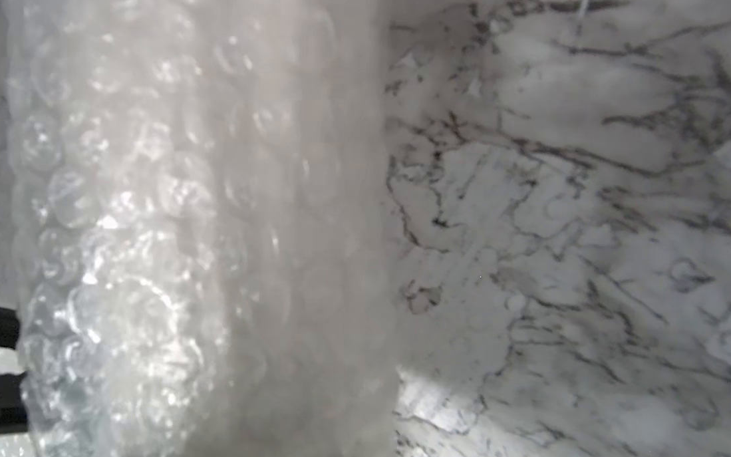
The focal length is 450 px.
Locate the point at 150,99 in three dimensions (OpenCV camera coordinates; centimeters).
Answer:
(-3.2, -1.8, 6.2)

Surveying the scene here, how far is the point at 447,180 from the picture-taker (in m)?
0.116

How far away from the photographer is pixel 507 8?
0.361 ft

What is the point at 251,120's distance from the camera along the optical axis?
6.5cm

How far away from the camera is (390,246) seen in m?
0.119

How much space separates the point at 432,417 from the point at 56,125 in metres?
0.110

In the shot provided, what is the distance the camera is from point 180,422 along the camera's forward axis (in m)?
0.070

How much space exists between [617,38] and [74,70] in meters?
0.105

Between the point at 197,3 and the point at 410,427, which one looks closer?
the point at 197,3

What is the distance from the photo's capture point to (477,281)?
0.389 ft

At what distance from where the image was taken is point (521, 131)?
0.371ft

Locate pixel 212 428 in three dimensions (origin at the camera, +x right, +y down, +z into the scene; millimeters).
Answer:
(-26, 32, 72)

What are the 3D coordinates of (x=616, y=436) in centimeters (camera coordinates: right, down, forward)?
(5.5, 4.5, 12.0)

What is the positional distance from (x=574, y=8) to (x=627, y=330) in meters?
0.065

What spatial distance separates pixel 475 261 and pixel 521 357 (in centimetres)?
2.4

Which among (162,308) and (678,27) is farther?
(678,27)

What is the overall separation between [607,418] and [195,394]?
3.81 inches

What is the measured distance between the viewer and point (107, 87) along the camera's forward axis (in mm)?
62

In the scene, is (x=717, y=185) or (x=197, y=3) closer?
(x=197, y=3)

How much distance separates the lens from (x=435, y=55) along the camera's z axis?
0.369 feet
